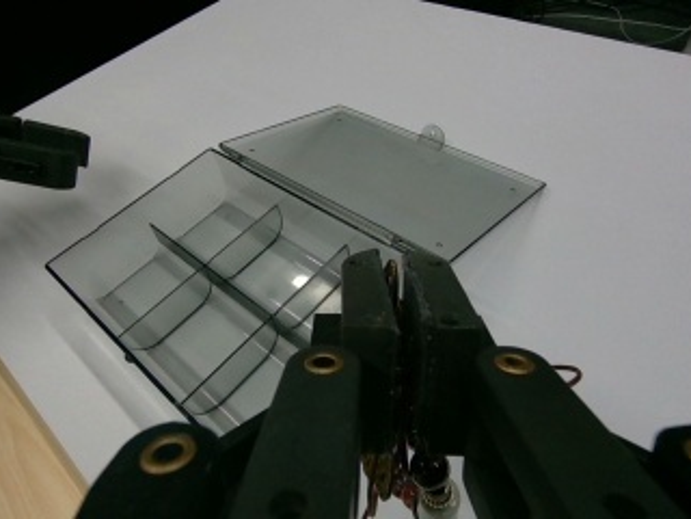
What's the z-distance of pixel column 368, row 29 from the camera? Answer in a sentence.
Seen from the camera, pixel column 368, row 29 lies at a depth of 48.5 cm.
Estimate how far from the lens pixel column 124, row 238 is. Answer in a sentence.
The z-distance from the camera to pixel column 124, row 238 is 29.1 cm.
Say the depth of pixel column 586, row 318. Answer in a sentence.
Pixel column 586, row 318 has a depth from the camera of 24.5 cm.
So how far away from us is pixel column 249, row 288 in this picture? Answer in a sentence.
The z-distance from the camera to pixel column 249, row 288 is 28.8 cm.
